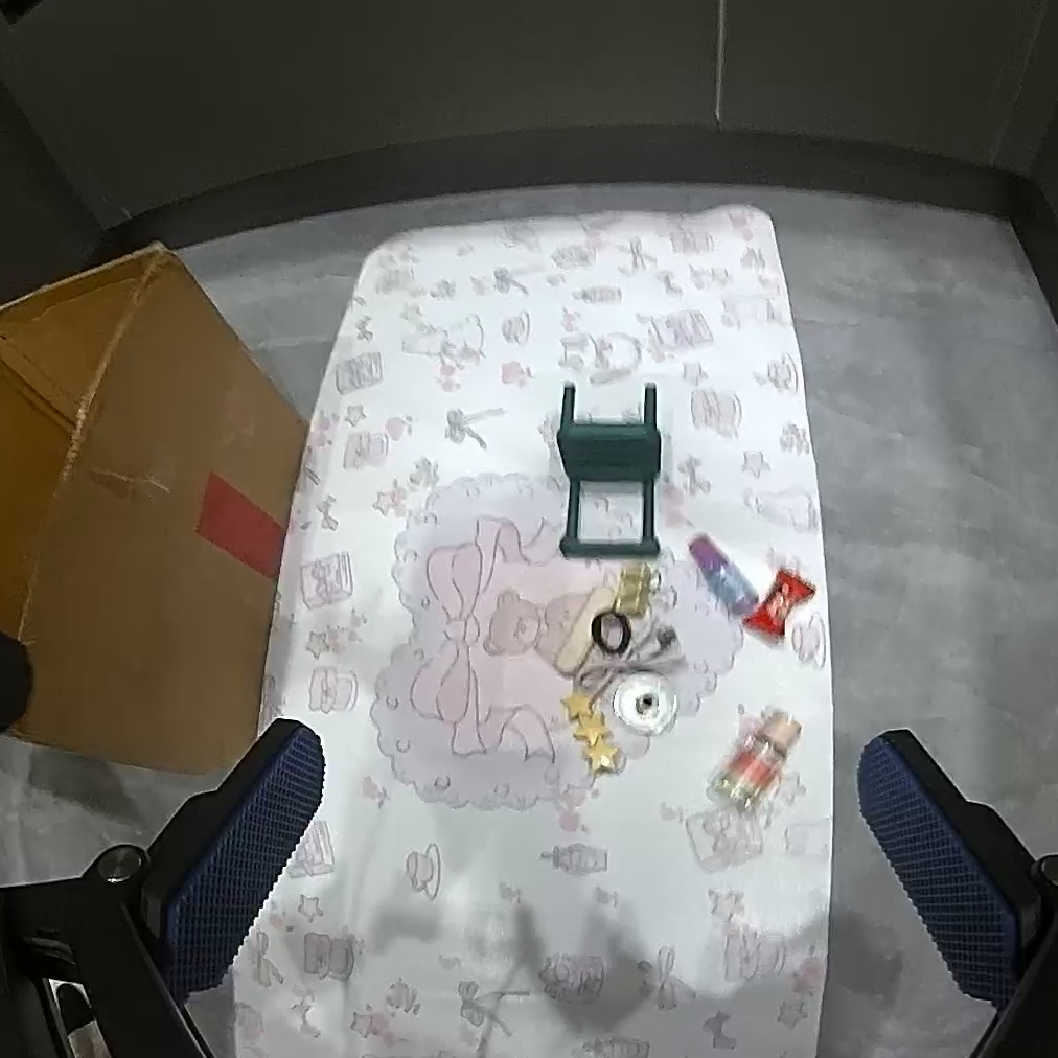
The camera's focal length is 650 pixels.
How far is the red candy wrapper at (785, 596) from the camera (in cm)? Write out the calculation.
Physical size ~ 4.4 cm
Edge pixels: (760, 632), (800, 577)
Size in pixels = sqrt((800 - 760)**2 + (632 - 577)**2) = 68 px
Depth = focal length * physical size / size in pixels = 650 * 4.4 / 68 = 42.1 cm
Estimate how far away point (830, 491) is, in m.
0.427
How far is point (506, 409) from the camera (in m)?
0.478
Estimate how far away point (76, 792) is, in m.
0.396
